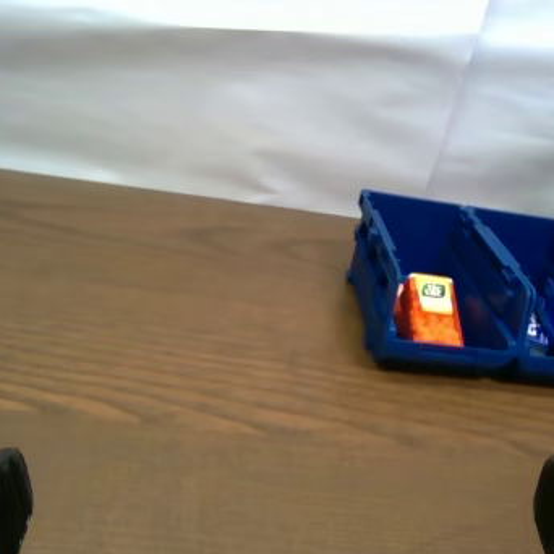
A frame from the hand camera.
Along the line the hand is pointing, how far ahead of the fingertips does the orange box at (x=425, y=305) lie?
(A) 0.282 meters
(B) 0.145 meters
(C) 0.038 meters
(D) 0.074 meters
A
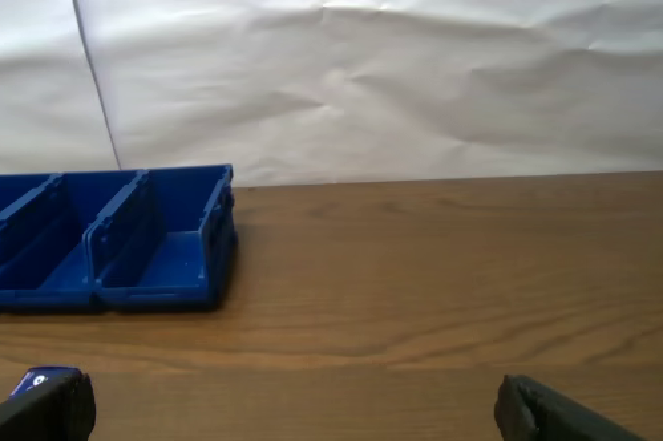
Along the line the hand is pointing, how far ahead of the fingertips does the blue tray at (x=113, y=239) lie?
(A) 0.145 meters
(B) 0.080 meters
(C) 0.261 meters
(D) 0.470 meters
C
